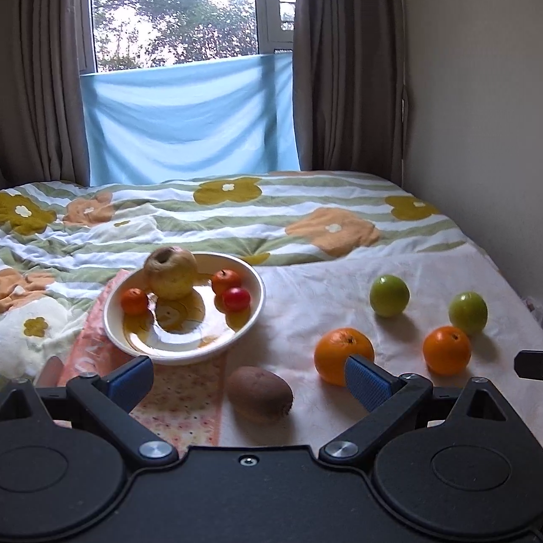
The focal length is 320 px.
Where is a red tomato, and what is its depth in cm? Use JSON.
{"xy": [237, 297], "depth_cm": 37.7}
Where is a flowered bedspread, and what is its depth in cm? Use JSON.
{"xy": [26, 257], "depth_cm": 89.1}
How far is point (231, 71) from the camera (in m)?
1.319
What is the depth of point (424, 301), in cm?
39.0
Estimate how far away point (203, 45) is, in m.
1.241
